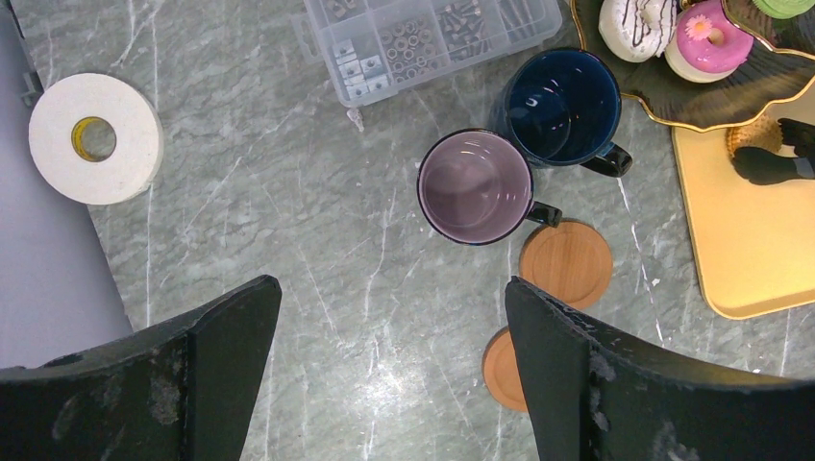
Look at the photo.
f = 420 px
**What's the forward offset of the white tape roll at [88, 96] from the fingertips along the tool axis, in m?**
Around 0.256 meters

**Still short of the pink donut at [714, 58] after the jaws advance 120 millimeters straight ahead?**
Yes

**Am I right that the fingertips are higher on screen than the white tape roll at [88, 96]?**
No

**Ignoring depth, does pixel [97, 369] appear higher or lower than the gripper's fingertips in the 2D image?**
Lower

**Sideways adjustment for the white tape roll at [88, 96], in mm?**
292 millimeters left

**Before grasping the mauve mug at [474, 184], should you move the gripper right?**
Yes

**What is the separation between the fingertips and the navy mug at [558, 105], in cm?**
Around 31.0 centimeters

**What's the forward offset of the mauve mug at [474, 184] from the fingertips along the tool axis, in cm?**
Around 20.6 centimeters

